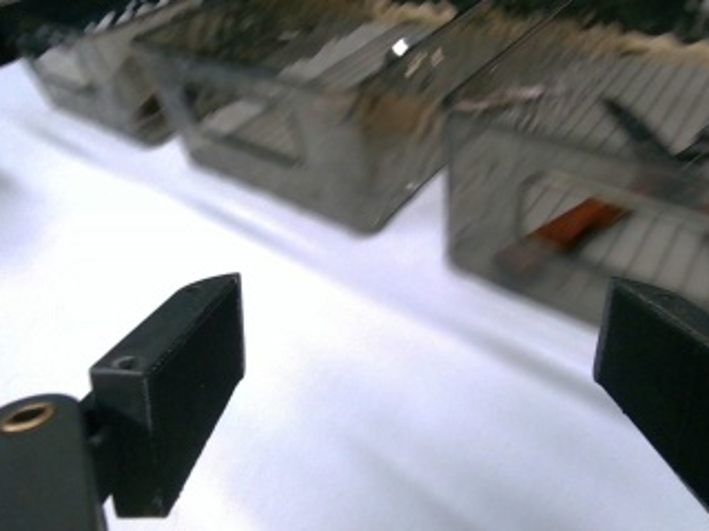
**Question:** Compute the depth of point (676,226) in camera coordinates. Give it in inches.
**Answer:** I'd estimate 8.3 in.

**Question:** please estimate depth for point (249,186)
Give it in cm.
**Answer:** Approximately 27.8 cm.

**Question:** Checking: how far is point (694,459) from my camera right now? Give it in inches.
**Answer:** About 2.8 in from the camera.

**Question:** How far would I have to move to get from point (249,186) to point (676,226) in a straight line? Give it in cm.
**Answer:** Around 21.8 cm.

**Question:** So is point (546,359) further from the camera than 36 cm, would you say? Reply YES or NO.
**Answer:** NO.

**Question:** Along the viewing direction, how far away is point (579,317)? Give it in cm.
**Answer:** Approximately 18.2 cm.

